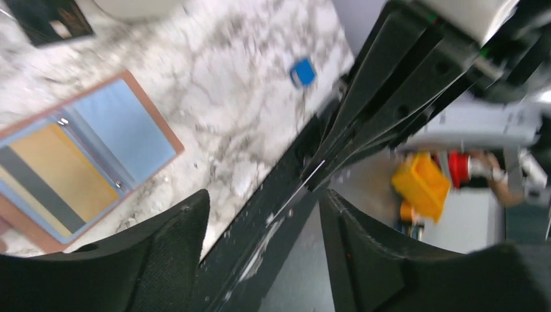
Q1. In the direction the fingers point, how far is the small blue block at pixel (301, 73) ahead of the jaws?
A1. 35.8cm.

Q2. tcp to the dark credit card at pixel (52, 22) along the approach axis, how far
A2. 17.5cm.

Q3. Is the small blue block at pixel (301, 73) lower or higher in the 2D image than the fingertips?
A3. Higher.

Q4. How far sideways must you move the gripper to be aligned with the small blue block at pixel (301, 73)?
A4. 5.1cm right.

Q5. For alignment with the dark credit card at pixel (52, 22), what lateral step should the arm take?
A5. 19.4cm left.

